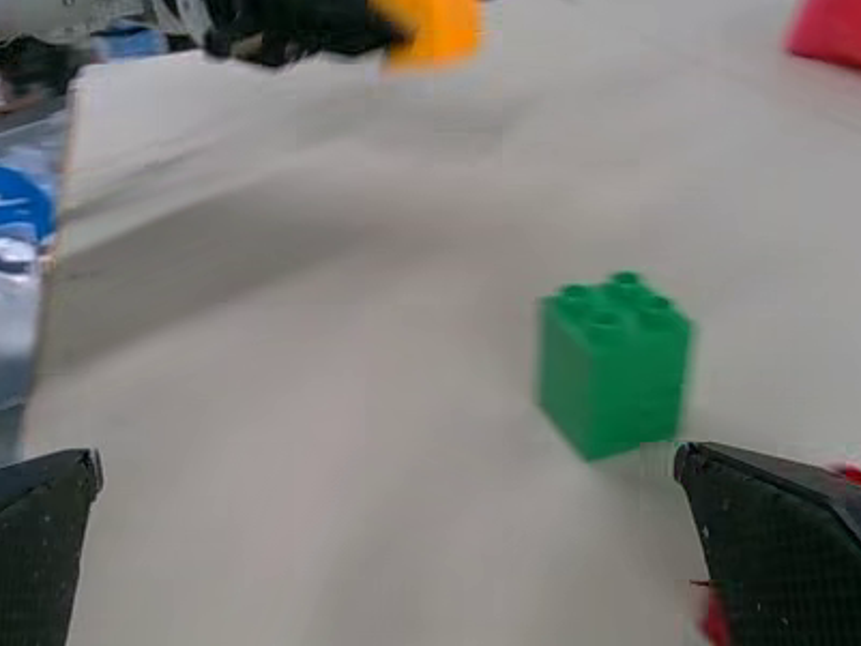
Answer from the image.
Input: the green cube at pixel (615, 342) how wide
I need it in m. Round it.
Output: 0.04
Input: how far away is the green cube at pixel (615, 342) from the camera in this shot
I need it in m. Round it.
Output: 0.22
